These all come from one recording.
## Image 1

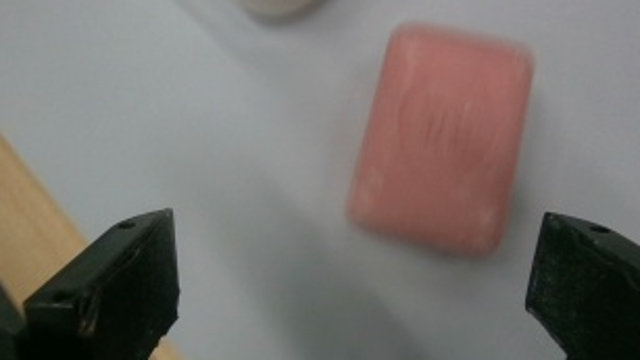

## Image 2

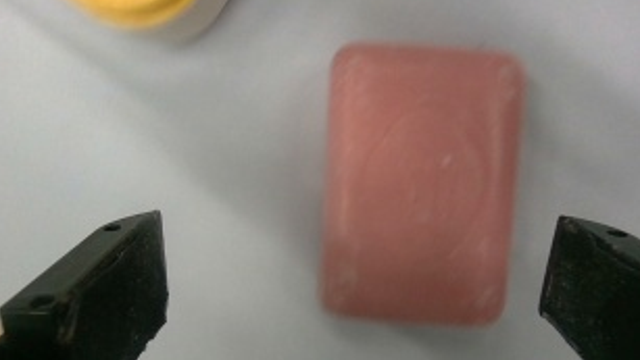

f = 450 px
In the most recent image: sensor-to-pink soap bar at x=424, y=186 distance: 12.3 cm.
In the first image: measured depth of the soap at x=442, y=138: 15.2 cm.
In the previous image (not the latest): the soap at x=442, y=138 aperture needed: 5.1 cm.
